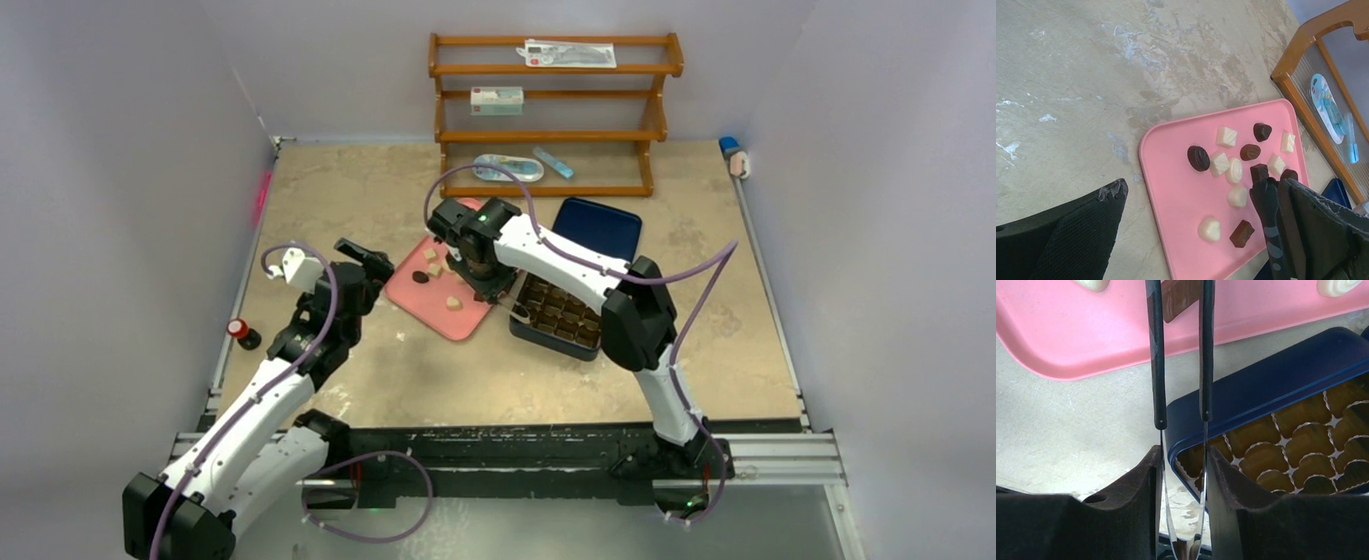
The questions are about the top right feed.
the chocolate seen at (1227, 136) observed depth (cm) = 34.8
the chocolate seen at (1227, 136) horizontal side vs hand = right
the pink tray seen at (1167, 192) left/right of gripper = left
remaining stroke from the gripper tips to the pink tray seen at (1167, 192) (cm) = 7.7
